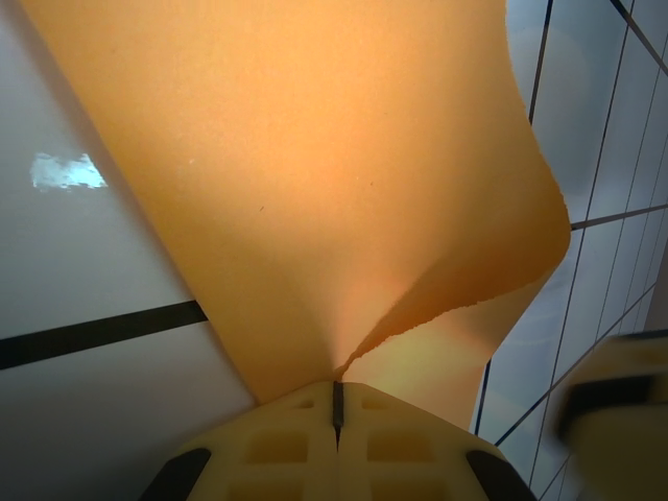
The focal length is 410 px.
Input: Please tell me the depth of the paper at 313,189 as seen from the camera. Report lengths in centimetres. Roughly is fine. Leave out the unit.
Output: 8
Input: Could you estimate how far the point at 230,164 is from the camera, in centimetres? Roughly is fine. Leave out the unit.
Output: 7
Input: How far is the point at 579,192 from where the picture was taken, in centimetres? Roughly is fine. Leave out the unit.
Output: 20
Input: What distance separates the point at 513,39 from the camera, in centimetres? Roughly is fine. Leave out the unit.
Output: 12
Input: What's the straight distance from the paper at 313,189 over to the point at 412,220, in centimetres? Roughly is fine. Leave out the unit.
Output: 3
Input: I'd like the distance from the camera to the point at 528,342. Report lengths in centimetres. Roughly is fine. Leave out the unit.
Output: 19
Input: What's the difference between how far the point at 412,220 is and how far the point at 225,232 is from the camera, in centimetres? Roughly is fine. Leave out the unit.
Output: 3
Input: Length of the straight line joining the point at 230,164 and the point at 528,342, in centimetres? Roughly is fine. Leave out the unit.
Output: 18
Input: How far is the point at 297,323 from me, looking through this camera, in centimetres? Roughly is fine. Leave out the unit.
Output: 8
